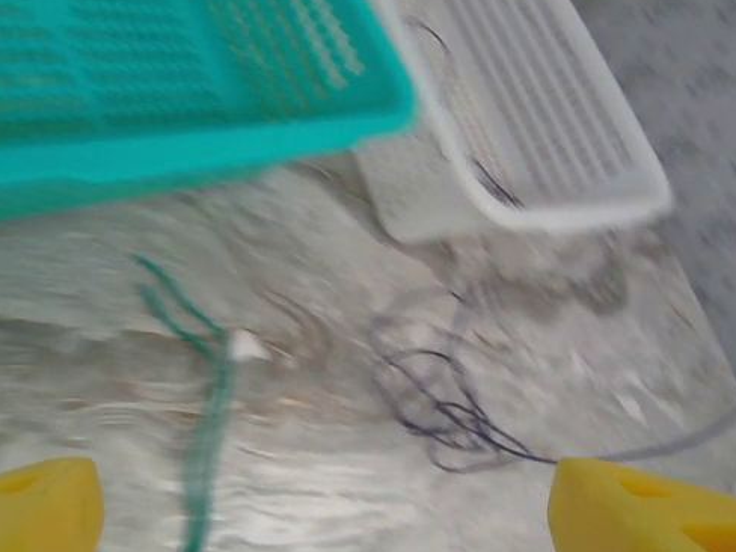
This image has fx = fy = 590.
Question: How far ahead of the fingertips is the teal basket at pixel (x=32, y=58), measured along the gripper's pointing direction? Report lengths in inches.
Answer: 10.5 in.

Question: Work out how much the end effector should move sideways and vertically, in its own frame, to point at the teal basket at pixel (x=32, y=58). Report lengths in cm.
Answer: Left 15.9 cm; up 3.8 cm.

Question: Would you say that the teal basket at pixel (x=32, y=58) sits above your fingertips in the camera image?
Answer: Yes.

